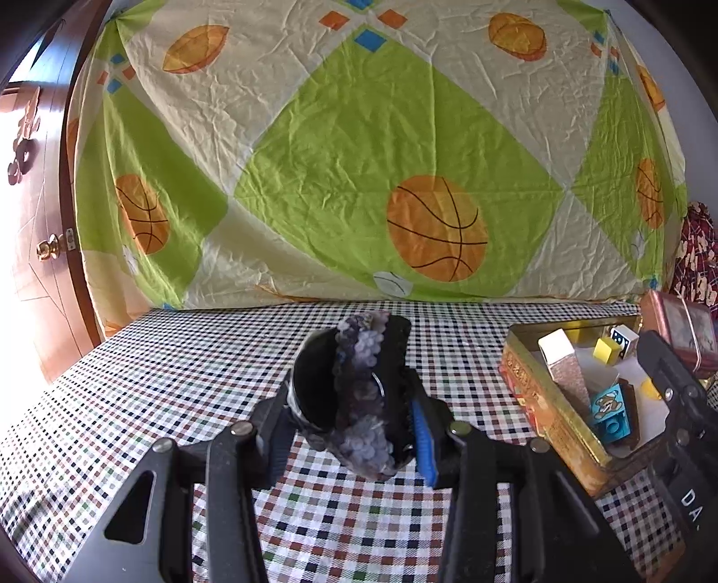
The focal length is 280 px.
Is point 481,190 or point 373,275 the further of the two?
point 373,275

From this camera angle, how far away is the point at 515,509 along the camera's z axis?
51mm

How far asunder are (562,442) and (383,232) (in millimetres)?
337

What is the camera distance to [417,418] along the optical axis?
8.7cm

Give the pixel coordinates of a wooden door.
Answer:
(41, 224)

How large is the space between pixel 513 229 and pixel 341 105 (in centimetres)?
31.5

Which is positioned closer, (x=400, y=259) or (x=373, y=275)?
(x=400, y=259)

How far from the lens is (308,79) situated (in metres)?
0.29

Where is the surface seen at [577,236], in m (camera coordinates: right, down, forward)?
(0.398, -0.123, 0.348)

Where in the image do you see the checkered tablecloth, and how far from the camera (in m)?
(180, 381), 0.272 m

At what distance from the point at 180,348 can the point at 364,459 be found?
14.37 inches

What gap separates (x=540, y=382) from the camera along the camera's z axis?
0.18 meters

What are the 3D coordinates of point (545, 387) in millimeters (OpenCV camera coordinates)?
(156, 65, 173)

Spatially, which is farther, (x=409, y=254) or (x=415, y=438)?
(x=409, y=254)

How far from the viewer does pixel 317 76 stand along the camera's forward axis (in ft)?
0.95

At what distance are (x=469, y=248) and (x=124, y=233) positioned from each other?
24.83 inches

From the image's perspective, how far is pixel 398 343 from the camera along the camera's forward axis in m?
0.11

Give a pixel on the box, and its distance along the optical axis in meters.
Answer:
(552, 417), 0.158 meters

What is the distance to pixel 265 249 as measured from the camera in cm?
42.5

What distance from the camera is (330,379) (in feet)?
0.33
